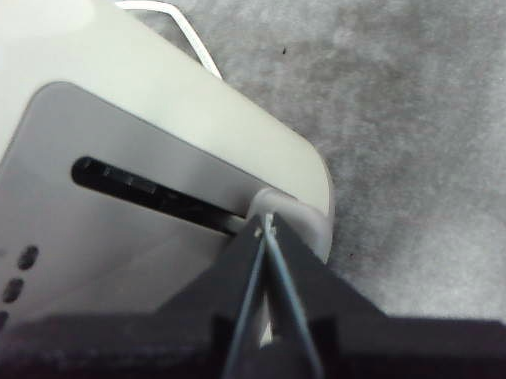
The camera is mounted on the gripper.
Input: How far must the arm move sideways so the gripper is aligned with the button, in centimeters? Just the number. Use signs: + is right.
Output: 0.9
